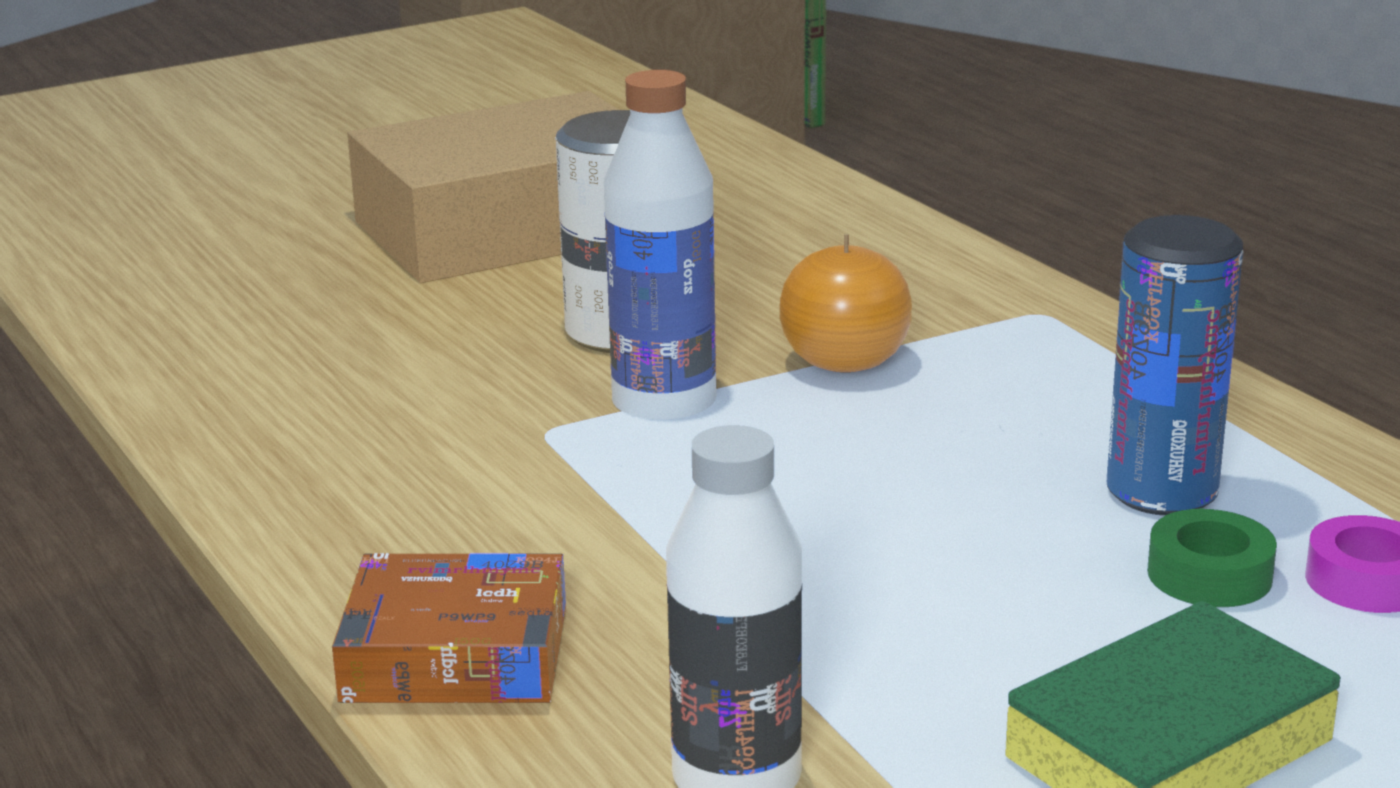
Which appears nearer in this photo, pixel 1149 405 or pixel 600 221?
pixel 1149 405

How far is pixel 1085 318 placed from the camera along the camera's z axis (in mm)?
1217

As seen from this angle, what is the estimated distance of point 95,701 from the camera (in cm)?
219.6

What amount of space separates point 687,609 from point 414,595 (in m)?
0.166

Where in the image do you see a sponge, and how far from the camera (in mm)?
[1174,708], 808 mm

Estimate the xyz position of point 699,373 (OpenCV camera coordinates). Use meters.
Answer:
(0.000, -0.011, 1.105)

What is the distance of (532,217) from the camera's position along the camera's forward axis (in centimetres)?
129.8

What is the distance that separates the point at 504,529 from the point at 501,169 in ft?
1.109

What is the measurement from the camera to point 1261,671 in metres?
0.830

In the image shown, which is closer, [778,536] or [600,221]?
[778,536]

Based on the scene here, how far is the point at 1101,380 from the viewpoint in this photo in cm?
114.1

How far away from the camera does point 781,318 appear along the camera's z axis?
114.6cm

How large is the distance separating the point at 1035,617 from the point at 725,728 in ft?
0.632

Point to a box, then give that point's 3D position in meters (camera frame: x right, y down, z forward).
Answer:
(465, 185), at (-0.139, -0.124, 1.269)

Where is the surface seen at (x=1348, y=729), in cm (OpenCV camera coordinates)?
(25.7, 13.3, 84.7)

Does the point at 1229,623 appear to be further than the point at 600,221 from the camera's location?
No

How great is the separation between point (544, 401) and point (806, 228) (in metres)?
0.288

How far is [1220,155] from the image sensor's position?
3640mm

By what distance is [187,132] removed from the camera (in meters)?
1.545
